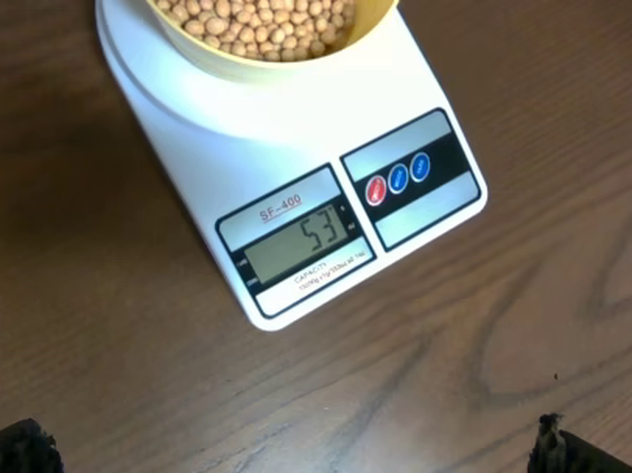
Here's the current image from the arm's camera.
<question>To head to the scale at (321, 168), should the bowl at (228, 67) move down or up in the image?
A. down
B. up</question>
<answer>A. down</answer>
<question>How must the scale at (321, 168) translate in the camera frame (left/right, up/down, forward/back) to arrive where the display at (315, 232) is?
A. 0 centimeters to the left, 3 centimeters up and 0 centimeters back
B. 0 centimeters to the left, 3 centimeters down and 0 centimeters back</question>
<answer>B. 0 centimeters to the left, 3 centimeters down and 0 centimeters back</answer>
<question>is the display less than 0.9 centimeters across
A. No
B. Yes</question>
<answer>A. No</answer>
